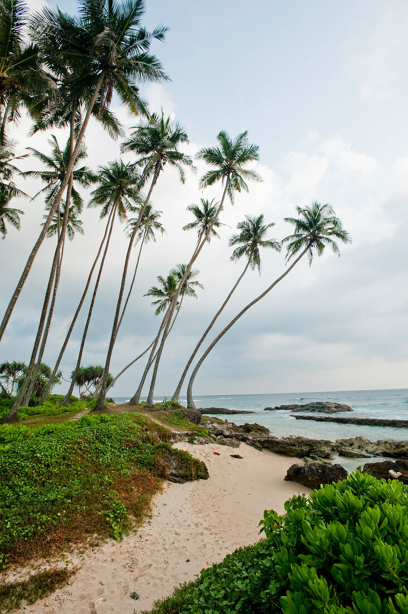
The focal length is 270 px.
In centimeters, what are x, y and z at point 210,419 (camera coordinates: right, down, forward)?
(51, 819, 1969)

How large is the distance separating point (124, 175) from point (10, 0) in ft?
29.8

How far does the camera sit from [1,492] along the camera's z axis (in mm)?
4672

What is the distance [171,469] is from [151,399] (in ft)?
36.4

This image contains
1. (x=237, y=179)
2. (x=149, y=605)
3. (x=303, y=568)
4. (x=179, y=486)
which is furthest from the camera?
(x=237, y=179)

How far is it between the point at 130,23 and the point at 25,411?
731 inches

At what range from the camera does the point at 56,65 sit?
12.6 meters

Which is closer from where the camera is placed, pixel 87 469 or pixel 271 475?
pixel 87 469

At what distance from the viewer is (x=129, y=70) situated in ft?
41.3

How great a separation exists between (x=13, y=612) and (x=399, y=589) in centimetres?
428

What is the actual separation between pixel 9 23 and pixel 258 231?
55.6 ft

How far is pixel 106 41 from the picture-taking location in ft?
35.8

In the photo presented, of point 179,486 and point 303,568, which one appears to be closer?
point 303,568

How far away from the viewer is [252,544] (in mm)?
4574

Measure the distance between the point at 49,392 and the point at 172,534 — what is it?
22.8 meters

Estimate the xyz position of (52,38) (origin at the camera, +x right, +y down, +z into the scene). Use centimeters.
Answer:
(-630, -1110, 1120)

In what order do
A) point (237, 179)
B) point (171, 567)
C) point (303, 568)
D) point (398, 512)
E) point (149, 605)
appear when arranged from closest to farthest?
point (303, 568) → point (398, 512) → point (149, 605) → point (171, 567) → point (237, 179)

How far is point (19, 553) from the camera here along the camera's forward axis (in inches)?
150

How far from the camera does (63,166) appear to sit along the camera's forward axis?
17.0 m

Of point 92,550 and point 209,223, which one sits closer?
point 92,550

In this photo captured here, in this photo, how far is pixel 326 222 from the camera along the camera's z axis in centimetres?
1970

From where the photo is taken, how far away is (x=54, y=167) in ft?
56.8

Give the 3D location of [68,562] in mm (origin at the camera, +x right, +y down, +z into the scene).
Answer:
(-1928, 3638, 3854)
